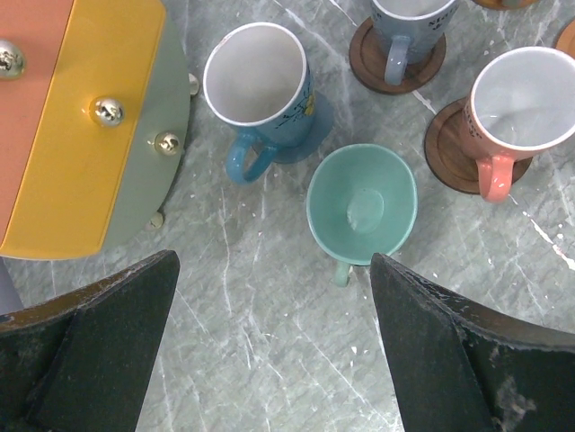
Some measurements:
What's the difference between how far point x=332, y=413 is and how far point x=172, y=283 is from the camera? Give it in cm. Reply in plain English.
18.0 cm farther.
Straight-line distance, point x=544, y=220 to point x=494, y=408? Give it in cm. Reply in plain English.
Somewhere around 29.5 cm.
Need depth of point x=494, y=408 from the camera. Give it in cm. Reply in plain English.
Close to 6.7 cm.
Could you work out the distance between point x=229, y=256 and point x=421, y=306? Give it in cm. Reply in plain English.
The distance is about 28.6 cm.
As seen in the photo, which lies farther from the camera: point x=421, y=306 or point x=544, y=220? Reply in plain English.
It's point x=544, y=220.
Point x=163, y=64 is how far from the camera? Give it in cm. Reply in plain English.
That's 30.9 cm.
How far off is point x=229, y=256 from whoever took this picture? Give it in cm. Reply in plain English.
Approximately 36.6 cm.
